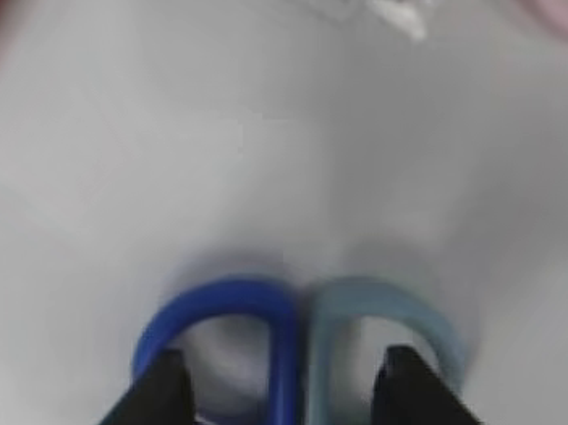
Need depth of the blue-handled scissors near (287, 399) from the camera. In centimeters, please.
12.6 centimeters
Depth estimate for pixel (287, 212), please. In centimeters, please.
12.0 centimeters
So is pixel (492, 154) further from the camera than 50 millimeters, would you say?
yes
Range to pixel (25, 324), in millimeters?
129 millimeters
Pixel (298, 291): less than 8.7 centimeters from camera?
no
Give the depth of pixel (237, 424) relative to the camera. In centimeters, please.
13.7 centimeters
